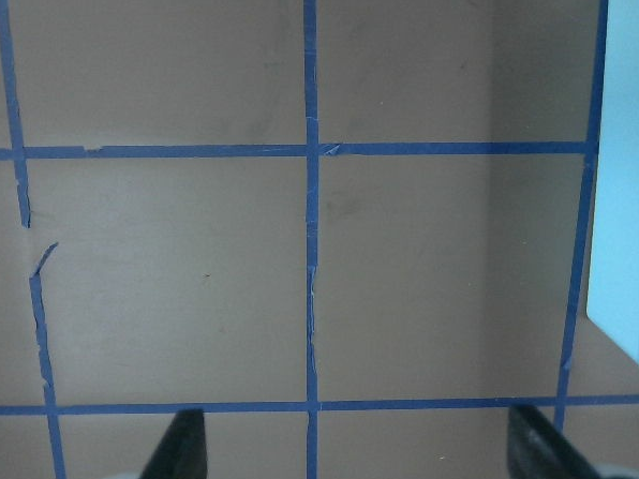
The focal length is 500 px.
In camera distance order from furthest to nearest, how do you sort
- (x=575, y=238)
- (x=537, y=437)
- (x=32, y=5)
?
(x=575, y=238), (x=32, y=5), (x=537, y=437)

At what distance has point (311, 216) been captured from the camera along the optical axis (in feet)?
1.43

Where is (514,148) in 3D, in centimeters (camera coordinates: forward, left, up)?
(42.8, -16.7, 7.8)

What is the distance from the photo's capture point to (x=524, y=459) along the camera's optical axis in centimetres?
13.3

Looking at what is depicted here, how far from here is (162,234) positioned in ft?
1.43

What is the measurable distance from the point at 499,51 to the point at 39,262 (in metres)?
0.43

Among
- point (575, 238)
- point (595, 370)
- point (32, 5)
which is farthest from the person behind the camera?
point (595, 370)

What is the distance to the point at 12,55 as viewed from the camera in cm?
40.0

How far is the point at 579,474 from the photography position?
0.11m

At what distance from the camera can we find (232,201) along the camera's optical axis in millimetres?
432

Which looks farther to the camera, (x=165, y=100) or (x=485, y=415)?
(x=485, y=415)

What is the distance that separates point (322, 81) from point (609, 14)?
238mm

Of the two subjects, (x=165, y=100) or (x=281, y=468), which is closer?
(x=165, y=100)

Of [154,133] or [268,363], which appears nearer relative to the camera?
[154,133]

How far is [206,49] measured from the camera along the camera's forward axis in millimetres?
403

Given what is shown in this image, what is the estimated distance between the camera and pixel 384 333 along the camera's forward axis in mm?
464

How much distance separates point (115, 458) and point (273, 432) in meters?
0.16

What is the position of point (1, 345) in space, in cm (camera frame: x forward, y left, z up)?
(45.6, 29.3, -9.8)

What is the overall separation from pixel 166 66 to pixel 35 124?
121 mm

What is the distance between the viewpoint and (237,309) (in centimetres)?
45.4

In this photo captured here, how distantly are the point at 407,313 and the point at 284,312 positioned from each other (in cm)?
11.3

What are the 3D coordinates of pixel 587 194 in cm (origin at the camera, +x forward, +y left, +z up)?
(43.9, -23.5, 4.0)

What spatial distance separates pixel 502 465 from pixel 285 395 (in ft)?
0.75
